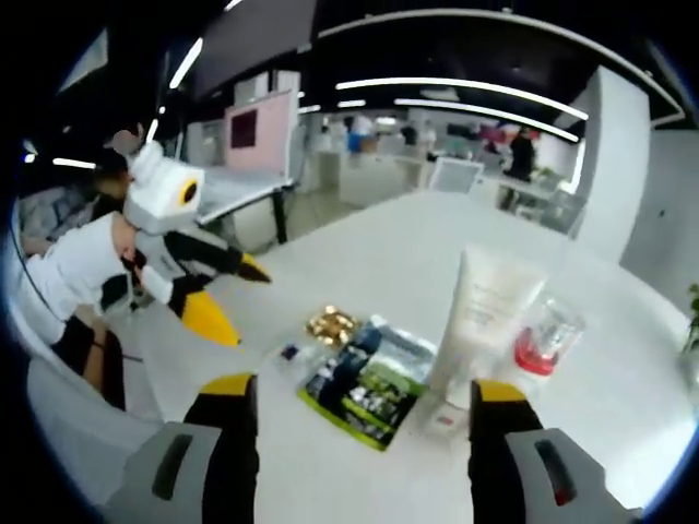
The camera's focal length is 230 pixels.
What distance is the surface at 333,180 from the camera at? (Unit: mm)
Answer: The camera is 3202 mm from the surface at 333,180.
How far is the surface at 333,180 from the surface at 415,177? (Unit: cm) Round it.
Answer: Roughly 132 cm.
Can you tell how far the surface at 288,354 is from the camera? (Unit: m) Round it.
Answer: I'd say 0.27 m.
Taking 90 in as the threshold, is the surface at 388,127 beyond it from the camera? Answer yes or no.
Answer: yes
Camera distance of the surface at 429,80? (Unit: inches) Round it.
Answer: Roughly 118 in from the viewpoint.
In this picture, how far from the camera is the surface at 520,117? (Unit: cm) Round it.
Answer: Somewhere near 288 cm.
